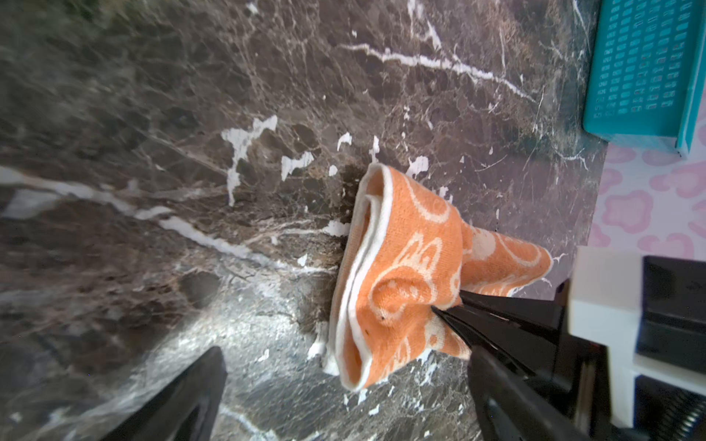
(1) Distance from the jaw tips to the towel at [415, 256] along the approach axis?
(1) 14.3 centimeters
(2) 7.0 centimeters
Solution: 2
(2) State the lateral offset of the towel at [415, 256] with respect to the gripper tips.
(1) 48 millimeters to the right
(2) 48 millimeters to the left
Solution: 1
